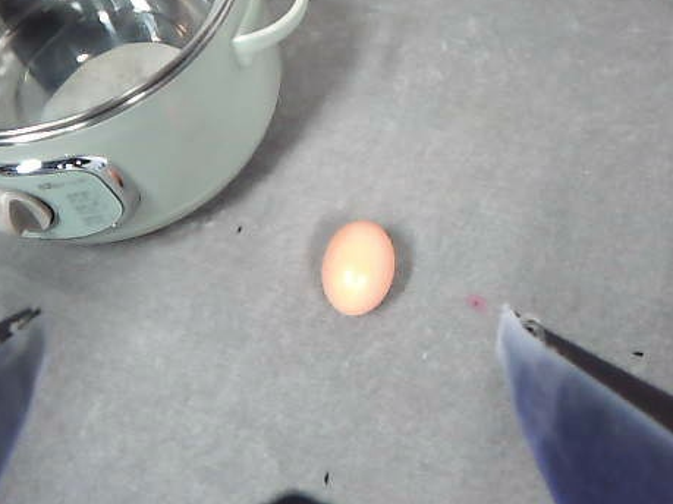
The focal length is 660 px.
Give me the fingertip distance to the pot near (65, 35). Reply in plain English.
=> Close to 0.420 metres.
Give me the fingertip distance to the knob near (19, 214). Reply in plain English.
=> Close to 0.278 metres.
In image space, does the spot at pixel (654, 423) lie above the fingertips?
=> No.
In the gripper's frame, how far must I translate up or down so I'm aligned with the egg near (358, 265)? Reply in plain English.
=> Move 0.102 metres down.
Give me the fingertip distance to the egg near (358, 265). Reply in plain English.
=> Close to 0.252 metres.
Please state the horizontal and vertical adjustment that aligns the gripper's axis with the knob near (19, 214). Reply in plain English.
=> You'd move 0.148 metres left and 0.069 metres down.
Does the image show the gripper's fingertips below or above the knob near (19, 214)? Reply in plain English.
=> The gripper's fingertips appear below the knob near (19, 214) in the image.
